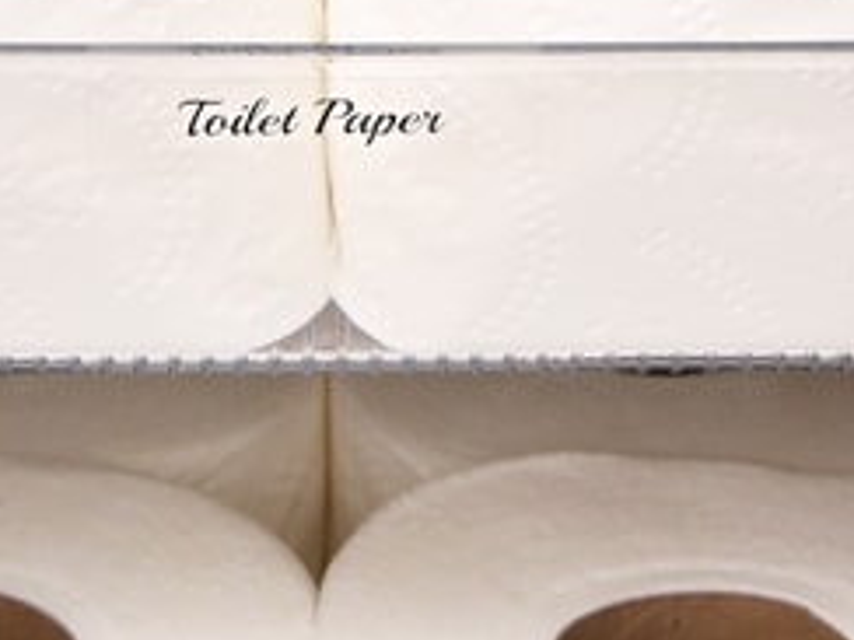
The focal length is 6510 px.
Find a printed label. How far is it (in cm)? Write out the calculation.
Location: (299, 117)
Edges: (176, 113), (439, 120)
Apparent size = √((439 - 176)² + (120 - 113)²) = 263 px
True size ≈ 3.1 cm
Distance from the camera = focal length · true size / apparent size = 6510 · 3.1 / 263 = 76.7 cm
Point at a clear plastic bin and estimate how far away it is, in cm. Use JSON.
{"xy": [313, 127], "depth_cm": 78.7}
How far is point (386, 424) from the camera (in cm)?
91.8
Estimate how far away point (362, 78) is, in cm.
78.2
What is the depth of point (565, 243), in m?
0.782
